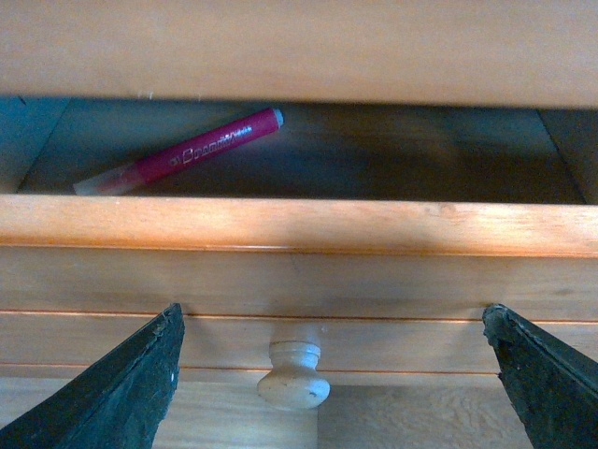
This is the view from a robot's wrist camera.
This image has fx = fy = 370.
<question>What is the depth value of the pink marker seen at 182,152?</question>
<answer>Approximately 0.216 m</answer>
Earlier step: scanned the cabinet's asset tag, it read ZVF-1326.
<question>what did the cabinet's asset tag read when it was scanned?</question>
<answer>ZVF-1326</answer>
<question>distance camera the open drawer seen at 299,225</question>
<answer>Approximately 0.076 m</answer>
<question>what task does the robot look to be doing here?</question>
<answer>It seems to be opening or closing a drawer with something inside.</answer>
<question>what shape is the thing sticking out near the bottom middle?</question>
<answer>rounded, with a narrower neck</answer>
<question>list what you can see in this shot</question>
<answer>open wooden drawer, pink marker-like stick, knob, gripper fingers</answer>
